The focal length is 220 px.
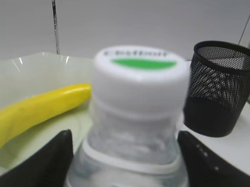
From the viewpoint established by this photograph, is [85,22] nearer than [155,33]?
Yes

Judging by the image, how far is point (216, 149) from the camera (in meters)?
0.27

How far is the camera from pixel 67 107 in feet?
0.91

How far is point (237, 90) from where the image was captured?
24.7 centimetres

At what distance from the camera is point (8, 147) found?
0.23m

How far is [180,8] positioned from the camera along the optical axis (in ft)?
1.31

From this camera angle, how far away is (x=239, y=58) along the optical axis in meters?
0.28

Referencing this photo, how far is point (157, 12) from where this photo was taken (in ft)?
1.29

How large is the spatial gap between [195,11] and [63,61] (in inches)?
10.49

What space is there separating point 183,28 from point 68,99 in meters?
0.28

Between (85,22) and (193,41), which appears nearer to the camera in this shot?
(85,22)

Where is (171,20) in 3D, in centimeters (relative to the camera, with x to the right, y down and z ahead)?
(8.9, -14.0, 40.9)

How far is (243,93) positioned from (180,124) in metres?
0.09

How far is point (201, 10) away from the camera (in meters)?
0.41

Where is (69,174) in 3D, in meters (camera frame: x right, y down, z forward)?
(-0.029, 0.041, 0.111)

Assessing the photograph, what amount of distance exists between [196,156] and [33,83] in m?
0.28
